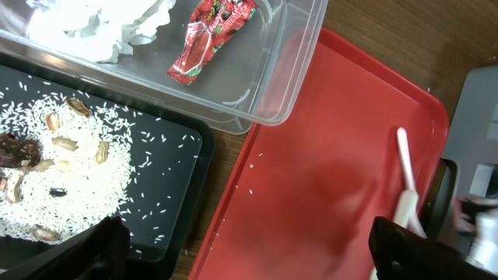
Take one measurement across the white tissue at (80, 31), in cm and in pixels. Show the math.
Real size ≈ 12.7 cm
Edge pixels: (28, 31), (156, 31)
Size in the image = 156 − 28 = 128 px
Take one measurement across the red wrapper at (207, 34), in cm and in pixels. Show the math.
Real size ≈ 4.3 cm
Edge pixels: (190, 19), (220, 46)
Size in the image = √((220 − 190)² + (46 − 19)²) = 40 px
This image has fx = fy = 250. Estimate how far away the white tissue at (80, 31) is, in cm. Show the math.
Distance from the camera = focal length × real size ÷ size in the image = 250 × 12.7 ÷ 128 = 24.8 cm
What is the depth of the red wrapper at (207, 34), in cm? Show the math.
Distance from the camera = focal length × real size ÷ size in the image = 250 × 4.3 ÷ 40 = 26.9 cm
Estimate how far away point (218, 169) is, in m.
0.312
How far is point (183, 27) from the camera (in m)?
0.293
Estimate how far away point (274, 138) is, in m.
0.329
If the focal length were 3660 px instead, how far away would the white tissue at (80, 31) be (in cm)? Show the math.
Distance from the camera = focal length × real size ÷ size in the image = 3660 × 12.7 ÷ 128 = 363.1 cm
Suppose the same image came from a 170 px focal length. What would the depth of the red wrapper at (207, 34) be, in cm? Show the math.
Distance from the camera = focal length × real size ÷ size in the image = 170 × 4.3 ÷ 40 = 18.3 cm
